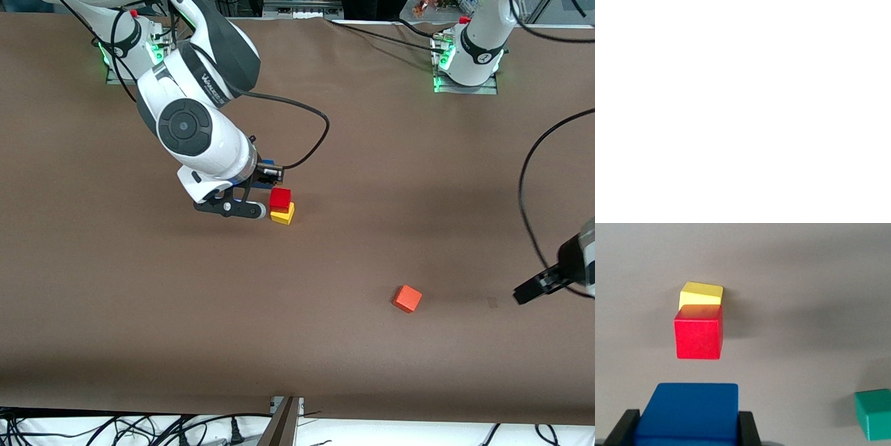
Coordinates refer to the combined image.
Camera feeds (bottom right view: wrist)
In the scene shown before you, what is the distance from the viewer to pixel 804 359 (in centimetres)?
43.9

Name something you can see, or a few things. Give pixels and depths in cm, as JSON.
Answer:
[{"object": "green cube", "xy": [880, 414], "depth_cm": 42.4}, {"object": "small blue matte cube", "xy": [686, 429], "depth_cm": 14.1}]

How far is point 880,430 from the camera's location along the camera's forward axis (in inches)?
17.05

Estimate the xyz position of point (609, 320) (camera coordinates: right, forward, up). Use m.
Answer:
(-0.196, 0.412, 0.020)

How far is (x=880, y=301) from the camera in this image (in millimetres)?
402

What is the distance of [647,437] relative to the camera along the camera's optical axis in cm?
13.5

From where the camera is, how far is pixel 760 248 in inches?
14.59

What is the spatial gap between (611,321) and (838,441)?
1.337 ft

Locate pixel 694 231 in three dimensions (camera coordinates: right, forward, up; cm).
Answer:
(-6.1, 36.0, 13.0)

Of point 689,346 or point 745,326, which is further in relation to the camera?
point 745,326

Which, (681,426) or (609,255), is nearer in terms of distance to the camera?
(681,426)

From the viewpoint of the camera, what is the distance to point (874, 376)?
45.1cm

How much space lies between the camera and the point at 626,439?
0.129m

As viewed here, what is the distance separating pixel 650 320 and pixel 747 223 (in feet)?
0.620

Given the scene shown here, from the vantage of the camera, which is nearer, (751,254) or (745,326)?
(751,254)

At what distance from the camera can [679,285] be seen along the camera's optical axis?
1.280 feet

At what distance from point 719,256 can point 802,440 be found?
0.331 m

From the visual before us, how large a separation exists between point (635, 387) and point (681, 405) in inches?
13.31
